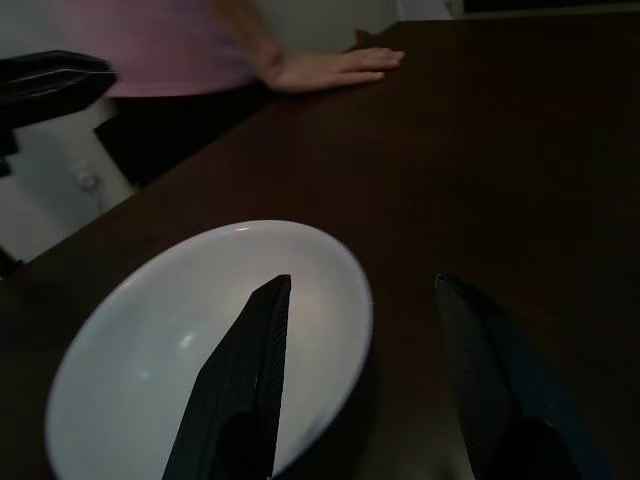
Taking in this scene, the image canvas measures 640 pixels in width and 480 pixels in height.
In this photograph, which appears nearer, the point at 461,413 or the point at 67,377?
the point at 461,413

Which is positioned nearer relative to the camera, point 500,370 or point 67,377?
point 500,370

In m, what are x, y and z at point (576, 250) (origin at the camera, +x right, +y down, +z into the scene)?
(0.145, 0.009, 0.229)

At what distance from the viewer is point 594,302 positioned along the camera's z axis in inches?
8.03

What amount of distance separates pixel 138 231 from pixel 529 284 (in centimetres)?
32.6

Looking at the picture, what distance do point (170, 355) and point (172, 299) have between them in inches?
1.23

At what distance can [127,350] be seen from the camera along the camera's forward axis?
0.711ft

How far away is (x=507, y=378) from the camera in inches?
2.69

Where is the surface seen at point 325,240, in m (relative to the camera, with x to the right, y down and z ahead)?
(0.003, 0.003, 0.211)

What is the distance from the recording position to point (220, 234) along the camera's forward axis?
241 mm

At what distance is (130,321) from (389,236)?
0.17 meters

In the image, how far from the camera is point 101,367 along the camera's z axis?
205mm

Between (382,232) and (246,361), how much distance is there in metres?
0.22

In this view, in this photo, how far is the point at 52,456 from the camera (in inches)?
6.46

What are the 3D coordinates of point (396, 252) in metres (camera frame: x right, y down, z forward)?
(0.049, 0.011, 0.264)

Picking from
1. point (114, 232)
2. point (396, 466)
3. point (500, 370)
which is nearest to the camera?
point (500, 370)

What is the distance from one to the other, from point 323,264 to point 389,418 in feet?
0.26

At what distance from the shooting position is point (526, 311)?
0.21 m

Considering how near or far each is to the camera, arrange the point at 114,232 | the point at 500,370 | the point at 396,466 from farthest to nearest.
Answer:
the point at 114,232 > the point at 396,466 > the point at 500,370

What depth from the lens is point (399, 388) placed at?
19.1cm

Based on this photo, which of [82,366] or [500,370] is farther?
[82,366]

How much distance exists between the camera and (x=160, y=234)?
0.36 m

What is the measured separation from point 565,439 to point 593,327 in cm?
16.5
